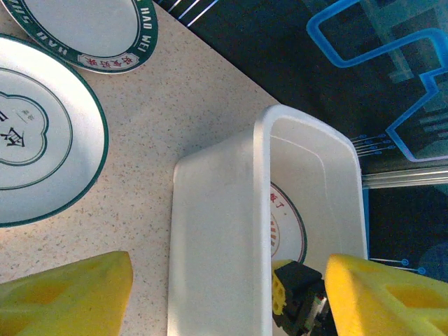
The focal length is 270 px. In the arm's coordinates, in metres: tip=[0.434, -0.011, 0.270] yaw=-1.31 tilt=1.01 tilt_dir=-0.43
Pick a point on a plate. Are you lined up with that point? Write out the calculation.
Plate: at (53, 126)
Where the gripper would land, going straight down: (47, 242)
Error right in the picture: about -0.012 m (as if seen from straight overhead; perspective puts the point's pixel right of the landing spot)
Error up in the picture: about 0.120 m
Picture right, in the arm's axes = (cos(yaw), sin(yaw)) = (cos(-1.31), sin(-1.31)) = (0.258, -0.966)
Picture up, in the arm's axes = (-sin(yaw), cos(yaw)) = (0.966, 0.258)
Move = error right * picture right + error up * picture up = -0.012 * (0.258, -0.966) + 0.120 * (0.966, 0.258) = (0.113, 0.043) m
New position = tip + move = (0.434, -0.011) + (0.113, 0.043) = (0.547, 0.032) m
Distance to move = sqrt(0.113^2 + 0.043^2) = 0.121 m
Lined up (within 0.02 m)? 0.121 >= 0.02, so no
